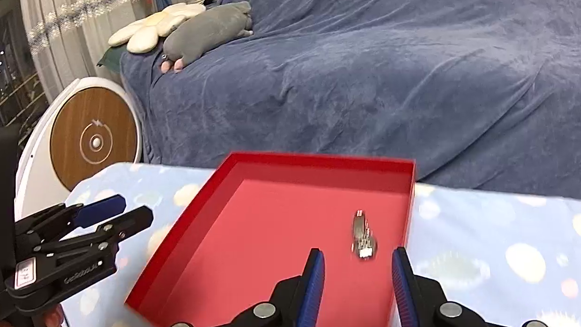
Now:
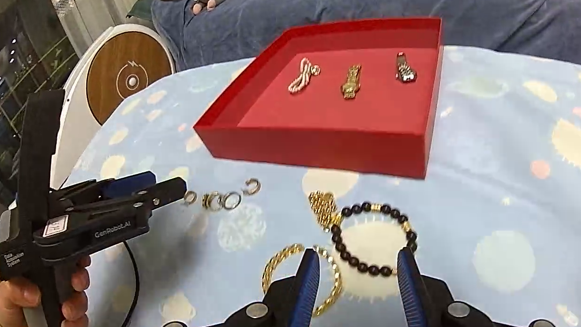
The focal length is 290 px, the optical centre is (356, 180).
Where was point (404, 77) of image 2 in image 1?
[361, 254]
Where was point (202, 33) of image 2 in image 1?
[167, 97]
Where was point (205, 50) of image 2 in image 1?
[170, 116]
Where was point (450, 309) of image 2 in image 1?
on the gripper
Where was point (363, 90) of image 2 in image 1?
hidden
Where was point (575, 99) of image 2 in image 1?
[567, 267]
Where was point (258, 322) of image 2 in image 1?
on the gripper
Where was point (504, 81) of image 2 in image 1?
[486, 254]
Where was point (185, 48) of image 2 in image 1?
[151, 110]
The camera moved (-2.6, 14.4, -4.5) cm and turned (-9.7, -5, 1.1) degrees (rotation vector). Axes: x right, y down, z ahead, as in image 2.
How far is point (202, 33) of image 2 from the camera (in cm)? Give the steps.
Same point in image 1: (167, 97)
Lens distortion: too large to triangulate
Estimated depth ≈ 97.1 cm
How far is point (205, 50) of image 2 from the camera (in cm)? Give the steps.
Same point in image 1: (170, 116)
Lens distortion: too large to triangulate
Estimated depth ≈ 101.1 cm
